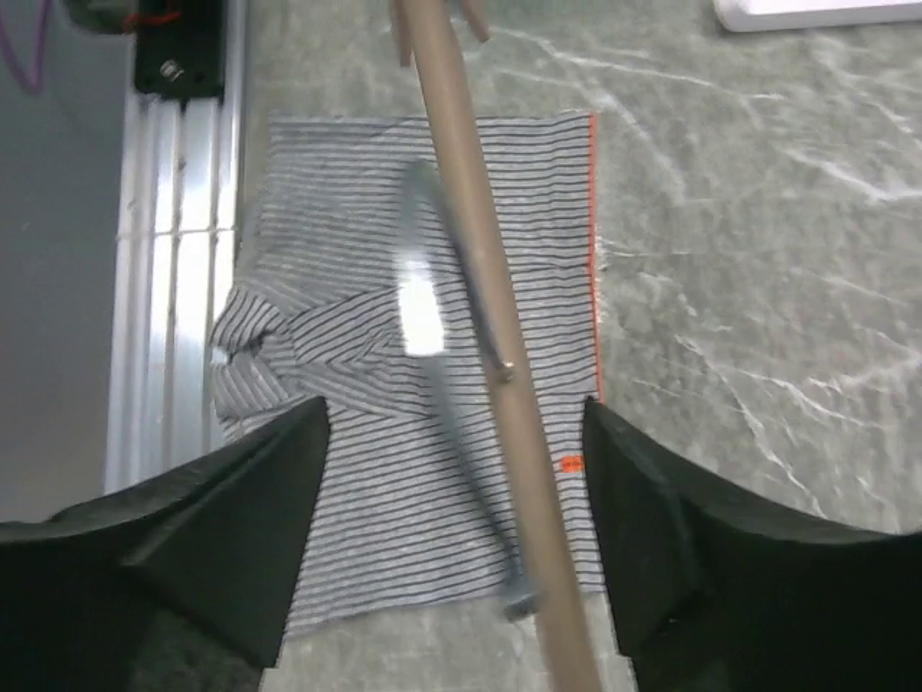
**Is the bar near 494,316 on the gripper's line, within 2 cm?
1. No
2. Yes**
1

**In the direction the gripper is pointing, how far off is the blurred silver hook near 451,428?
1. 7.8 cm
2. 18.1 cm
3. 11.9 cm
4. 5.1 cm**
3

